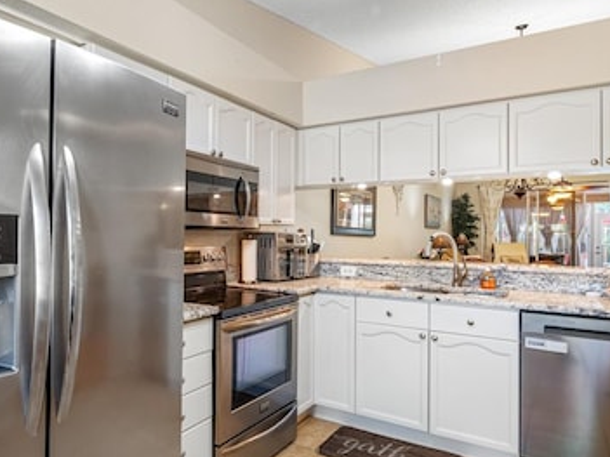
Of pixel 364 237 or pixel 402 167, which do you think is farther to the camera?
pixel 364 237

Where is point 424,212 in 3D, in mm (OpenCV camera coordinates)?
(1405, -187, 5727)

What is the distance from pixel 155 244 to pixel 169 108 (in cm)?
48

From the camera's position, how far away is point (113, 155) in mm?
1324

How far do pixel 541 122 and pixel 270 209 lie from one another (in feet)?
5.77

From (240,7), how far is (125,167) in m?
2.10

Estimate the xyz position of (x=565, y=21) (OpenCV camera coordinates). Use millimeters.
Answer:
(1796, -1447, 3442)

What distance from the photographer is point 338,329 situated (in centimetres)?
306

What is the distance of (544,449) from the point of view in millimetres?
2516

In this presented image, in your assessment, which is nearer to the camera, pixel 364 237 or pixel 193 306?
pixel 193 306

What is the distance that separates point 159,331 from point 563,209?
18.9 ft

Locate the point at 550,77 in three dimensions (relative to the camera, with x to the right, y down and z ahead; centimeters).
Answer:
(139, -87, 282)

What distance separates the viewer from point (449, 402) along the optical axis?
8.95ft

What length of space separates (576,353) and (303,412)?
5.28 ft

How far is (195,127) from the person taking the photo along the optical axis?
8.43ft

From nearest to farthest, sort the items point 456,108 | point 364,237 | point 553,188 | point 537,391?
point 537,391 < point 456,108 < point 364,237 < point 553,188

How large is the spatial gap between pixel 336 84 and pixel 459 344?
6.56ft

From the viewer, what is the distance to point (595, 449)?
2415 mm

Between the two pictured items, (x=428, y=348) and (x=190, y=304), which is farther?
(x=428, y=348)

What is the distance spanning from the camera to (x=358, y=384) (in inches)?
117

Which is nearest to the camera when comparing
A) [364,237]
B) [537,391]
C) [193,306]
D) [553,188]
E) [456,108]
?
[193,306]

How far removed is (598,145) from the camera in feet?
9.02

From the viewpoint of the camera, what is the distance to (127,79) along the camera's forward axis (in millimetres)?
1379
